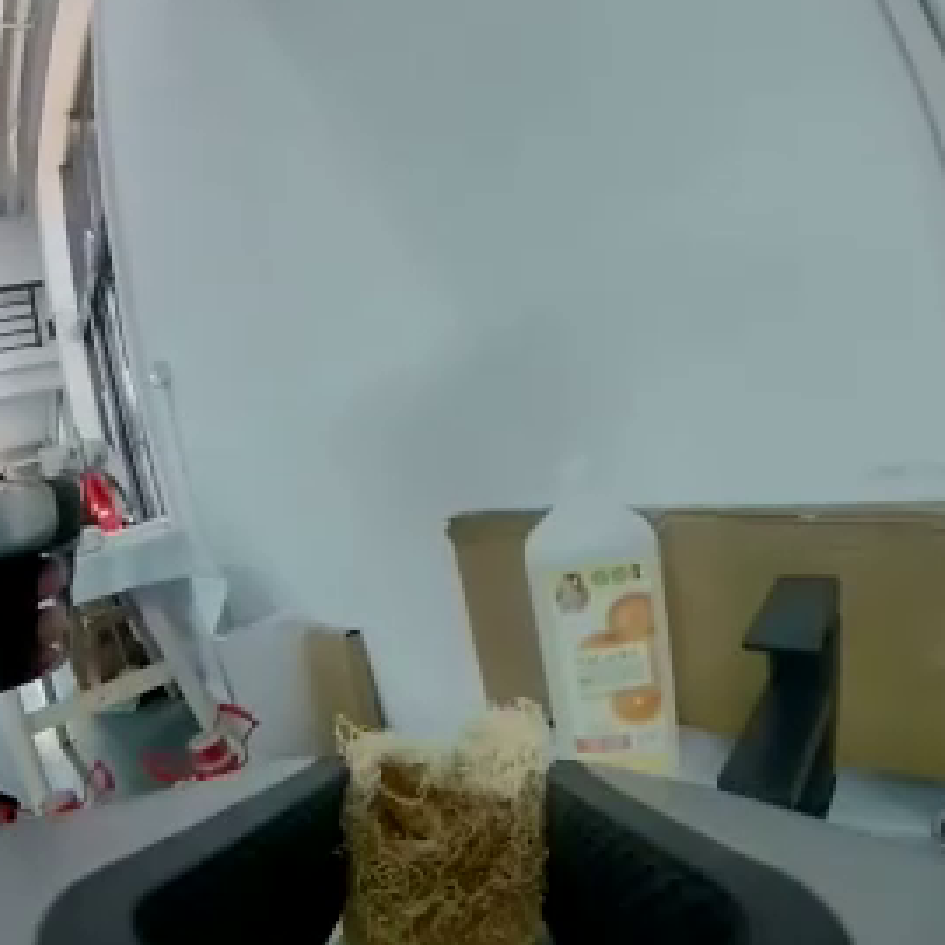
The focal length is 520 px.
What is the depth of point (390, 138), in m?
0.63
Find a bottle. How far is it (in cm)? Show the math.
Location: (593, 558)
Opposite edges: (541, 627), (666, 612)
Apparent span = sqrt((666 - 541)^2 + (627 - 612)^2) = 126 px
True span: about 9.1 cm
Depth = focal length * true span / apparent span = 520 * 9.1 / 126 = 37.6 cm
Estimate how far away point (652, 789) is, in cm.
8.9
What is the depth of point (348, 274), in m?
0.76
